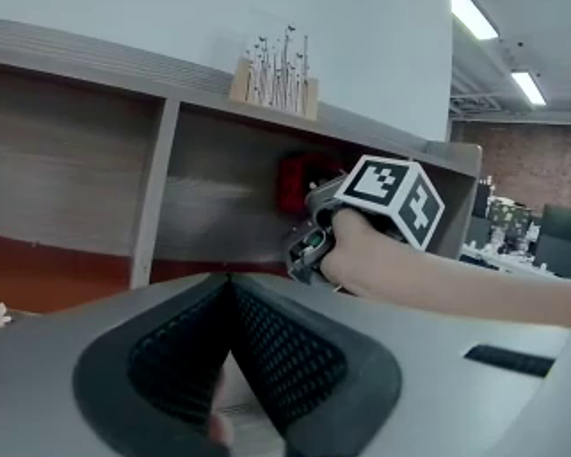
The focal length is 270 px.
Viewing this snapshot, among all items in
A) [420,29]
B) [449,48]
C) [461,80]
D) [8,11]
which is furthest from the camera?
[461,80]

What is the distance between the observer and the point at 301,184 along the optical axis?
0.38 meters

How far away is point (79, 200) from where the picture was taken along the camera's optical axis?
0.27 m

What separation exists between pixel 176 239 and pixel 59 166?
179mm

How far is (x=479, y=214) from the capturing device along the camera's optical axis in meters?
2.36

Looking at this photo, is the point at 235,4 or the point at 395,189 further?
the point at 235,4

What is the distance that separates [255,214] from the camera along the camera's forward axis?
405 mm

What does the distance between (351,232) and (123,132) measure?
0.28 m

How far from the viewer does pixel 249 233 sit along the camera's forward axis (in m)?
0.41

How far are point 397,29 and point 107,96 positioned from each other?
0.56 meters

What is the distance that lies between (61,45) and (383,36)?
1.783 feet

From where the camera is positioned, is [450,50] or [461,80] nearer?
[450,50]

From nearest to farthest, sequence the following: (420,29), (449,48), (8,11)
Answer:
(8,11), (420,29), (449,48)

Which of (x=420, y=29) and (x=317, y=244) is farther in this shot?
(x=420, y=29)

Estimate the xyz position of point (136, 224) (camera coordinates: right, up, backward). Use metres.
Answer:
(-0.158, -0.003, -0.266)

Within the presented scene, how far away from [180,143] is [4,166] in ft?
0.73

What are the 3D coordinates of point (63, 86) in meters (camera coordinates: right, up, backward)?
(-0.242, 0.140, -0.200)

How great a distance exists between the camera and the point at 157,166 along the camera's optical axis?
0.627 feet

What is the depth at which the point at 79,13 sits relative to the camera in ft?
0.60

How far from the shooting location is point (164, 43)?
249 millimetres

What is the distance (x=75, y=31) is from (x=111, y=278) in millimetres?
296

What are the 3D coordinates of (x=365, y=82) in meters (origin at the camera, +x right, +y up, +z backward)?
(0.154, 0.252, -0.433)

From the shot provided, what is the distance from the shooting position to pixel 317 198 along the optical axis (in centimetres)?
29.9
